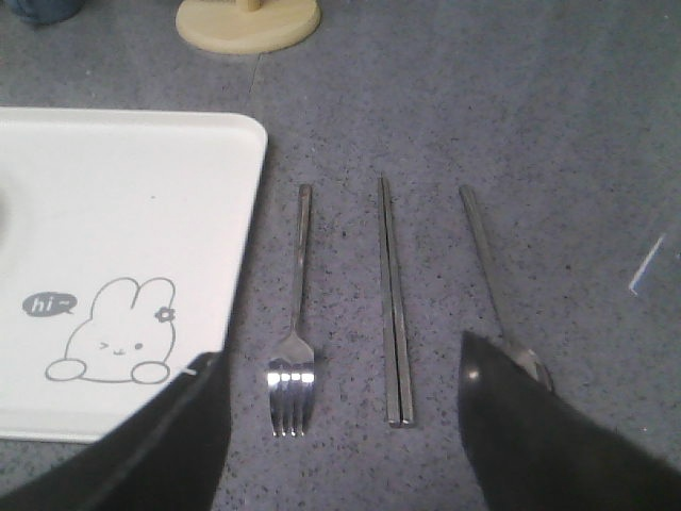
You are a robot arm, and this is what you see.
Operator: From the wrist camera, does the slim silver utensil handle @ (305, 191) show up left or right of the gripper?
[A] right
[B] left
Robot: [B]
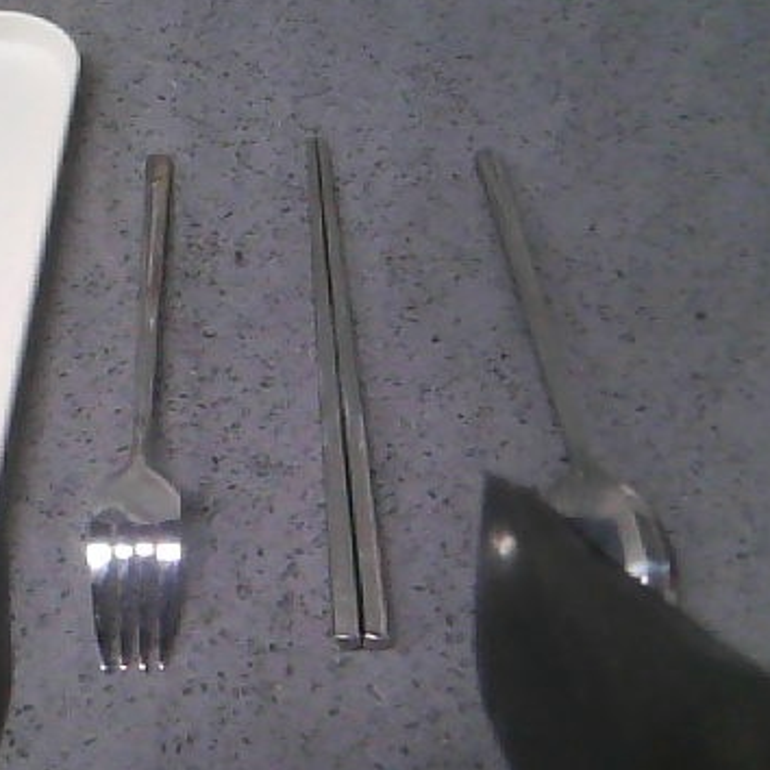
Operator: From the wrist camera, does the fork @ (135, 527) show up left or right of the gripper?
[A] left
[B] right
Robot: [A]
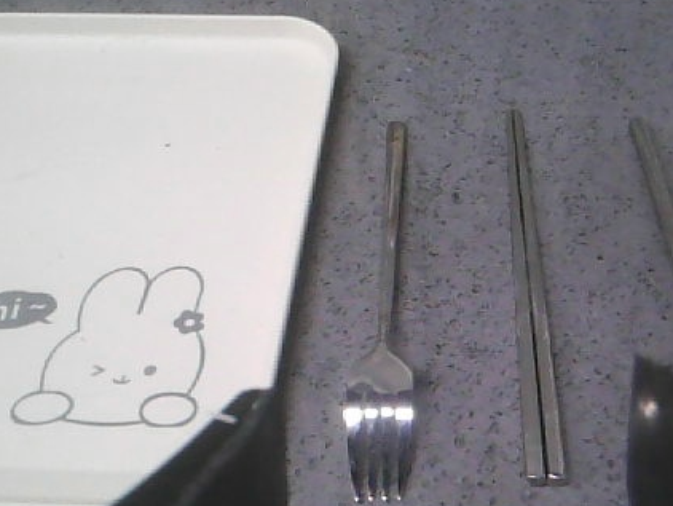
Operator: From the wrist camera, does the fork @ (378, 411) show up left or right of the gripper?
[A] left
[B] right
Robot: [A]
